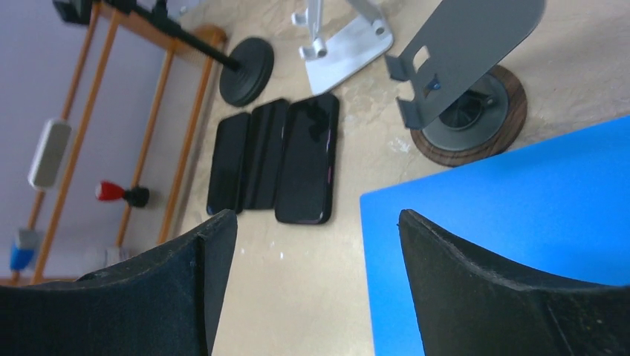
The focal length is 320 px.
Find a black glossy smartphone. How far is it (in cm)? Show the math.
Position in the image: (309, 133)
Edges: (302, 223), (311, 98)
Size in pixels = √((311 − 302)² + (223 − 98)²) = 125 px
True size ≈ 14.7 cm
Depth = focal length × true size / size in pixels = 320 × 14.7 / 125 = 37.6 cm
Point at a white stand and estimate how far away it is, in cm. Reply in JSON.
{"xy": [335, 58], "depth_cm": 37.6}
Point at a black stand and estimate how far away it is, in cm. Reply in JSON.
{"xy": [248, 64], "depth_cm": 46.7}
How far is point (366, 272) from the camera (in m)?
0.300
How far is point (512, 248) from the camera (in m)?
0.229
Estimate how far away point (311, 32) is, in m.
0.329
